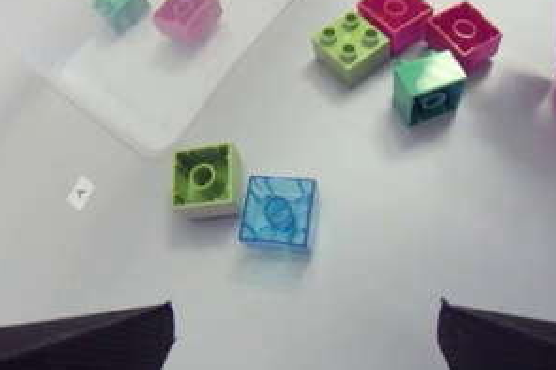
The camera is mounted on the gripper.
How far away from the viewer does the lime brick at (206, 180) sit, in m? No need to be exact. 0.22 m
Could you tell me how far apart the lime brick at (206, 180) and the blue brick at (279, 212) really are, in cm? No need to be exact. 5 cm
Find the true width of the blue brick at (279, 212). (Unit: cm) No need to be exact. 3 cm
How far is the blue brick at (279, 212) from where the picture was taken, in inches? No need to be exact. 8 in
